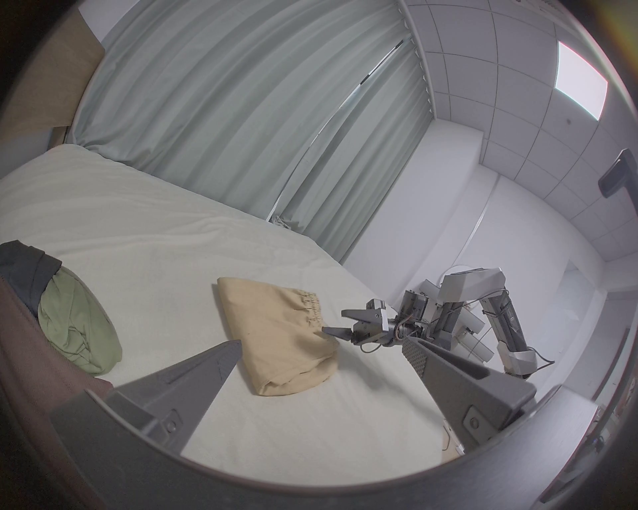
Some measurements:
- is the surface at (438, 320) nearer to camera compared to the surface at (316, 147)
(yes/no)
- yes
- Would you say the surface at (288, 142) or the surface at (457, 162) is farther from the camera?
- the surface at (457, 162)
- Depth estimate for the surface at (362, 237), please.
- 230.2 cm
